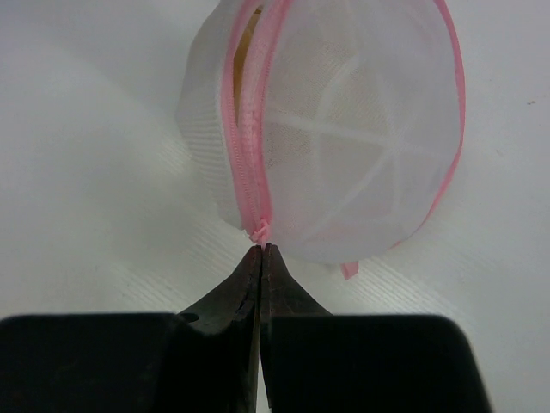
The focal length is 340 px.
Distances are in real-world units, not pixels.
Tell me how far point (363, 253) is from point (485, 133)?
14.0 centimetres

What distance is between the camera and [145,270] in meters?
0.27

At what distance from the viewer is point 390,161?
0.26 metres

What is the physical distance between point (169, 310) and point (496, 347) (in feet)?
0.81

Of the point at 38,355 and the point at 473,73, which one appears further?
the point at 473,73

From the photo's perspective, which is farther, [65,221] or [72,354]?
[65,221]

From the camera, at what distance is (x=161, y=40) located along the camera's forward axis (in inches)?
11.72

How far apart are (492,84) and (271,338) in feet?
1.06

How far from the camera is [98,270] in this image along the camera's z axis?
271mm

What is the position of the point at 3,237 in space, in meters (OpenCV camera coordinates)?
(-0.227, 0.023, 0.279)

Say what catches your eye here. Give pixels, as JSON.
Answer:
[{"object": "zipper", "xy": [235, 155]}]

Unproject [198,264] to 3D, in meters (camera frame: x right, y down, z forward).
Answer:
(-0.061, 0.044, 0.268)

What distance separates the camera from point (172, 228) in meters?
0.27

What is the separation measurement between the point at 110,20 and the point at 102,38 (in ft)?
0.06

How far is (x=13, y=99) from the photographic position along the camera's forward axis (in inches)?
11.68

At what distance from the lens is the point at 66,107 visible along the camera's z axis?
29.3cm

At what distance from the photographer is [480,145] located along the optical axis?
271 mm
